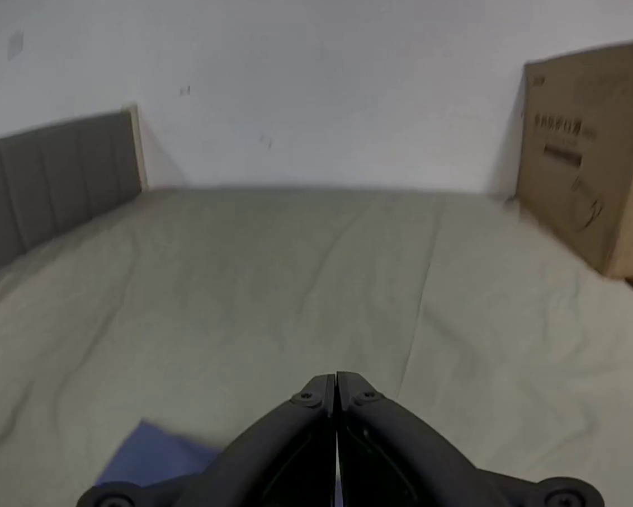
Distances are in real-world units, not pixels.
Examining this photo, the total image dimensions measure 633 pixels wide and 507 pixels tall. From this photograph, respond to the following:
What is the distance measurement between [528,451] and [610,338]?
0.846ft

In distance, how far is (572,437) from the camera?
0.717ft

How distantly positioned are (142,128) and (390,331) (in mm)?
1214

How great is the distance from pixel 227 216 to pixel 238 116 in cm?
51.1

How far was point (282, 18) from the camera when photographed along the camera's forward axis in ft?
2.982

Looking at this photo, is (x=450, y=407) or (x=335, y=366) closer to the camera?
(x=450, y=407)

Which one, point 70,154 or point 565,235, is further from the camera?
point 70,154

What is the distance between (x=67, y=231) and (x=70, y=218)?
0.051 metres

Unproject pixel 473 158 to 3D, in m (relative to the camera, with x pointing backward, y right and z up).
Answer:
(-0.974, 0.538, 0.328)

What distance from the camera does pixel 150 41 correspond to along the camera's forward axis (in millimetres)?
1040

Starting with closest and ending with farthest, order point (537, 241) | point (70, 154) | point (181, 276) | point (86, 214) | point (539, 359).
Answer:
1. point (539, 359)
2. point (181, 276)
3. point (537, 241)
4. point (70, 154)
5. point (86, 214)

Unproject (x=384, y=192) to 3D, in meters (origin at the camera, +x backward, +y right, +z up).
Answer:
(-0.980, 0.215, 0.192)

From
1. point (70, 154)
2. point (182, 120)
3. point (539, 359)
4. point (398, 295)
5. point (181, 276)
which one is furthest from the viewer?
point (182, 120)

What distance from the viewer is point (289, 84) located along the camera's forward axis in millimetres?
1017

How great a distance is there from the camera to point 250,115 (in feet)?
3.611

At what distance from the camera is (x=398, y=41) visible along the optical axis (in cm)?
86.1

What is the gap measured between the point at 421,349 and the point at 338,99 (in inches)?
35.74

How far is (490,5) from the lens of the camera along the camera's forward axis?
716mm

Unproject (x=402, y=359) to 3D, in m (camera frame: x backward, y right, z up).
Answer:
(-0.357, 0.101, -0.127)

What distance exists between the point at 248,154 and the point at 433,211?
2.409ft

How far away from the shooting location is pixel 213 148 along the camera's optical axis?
1.195 meters

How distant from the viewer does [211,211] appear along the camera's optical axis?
2.856 feet

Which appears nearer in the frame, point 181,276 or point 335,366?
point 335,366
